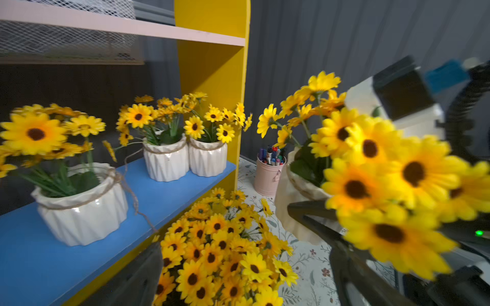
the depth move for the sunflower pot near (208, 154) to reach the blue board near (46, 270), relative to the camera, is closer
On the horizontal axis of the image, the gripper is positioned relative to the blue board near (46, 270) on the right.
If the sunflower pot near (208, 154) were picked up and set down at the blue board near (46, 270), it would have traveled across the image to the left.
In image terms, the vertical direction the blue board near (46, 270) must move to reach the sunflower pot near (208, 154) is up.
